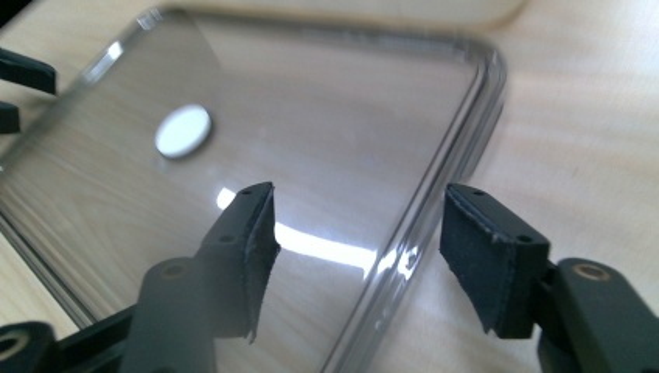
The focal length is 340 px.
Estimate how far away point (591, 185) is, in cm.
11.7
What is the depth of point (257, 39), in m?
0.228
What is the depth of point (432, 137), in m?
0.147
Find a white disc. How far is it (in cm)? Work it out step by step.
Position in the image: (184, 131)
Edge pixels: (161, 153), (206, 108)
Span in the image = sqrt((206 - 161)^2 + (153 - 108)^2) = 64 px
Physical span ≈ 3.8 cm
Depth = focal length * physical span / span in the image = 340 * 3.8 / 64 = 20.2 cm
